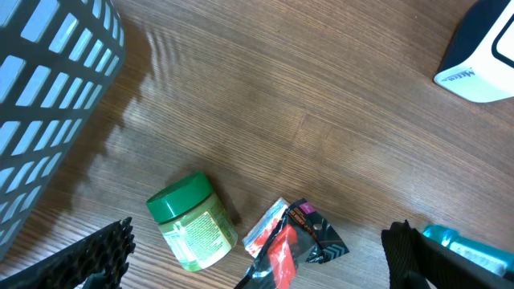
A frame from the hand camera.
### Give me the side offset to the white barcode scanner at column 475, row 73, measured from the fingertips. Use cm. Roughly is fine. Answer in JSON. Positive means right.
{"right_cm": 25}

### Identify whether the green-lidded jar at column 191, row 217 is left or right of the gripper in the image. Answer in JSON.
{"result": "left"}

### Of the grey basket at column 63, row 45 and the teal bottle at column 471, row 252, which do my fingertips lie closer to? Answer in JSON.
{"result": "grey basket"}

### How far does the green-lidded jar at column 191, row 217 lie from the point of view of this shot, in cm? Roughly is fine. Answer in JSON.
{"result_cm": 24}

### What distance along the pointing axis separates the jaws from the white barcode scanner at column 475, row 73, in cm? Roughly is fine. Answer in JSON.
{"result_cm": 24}

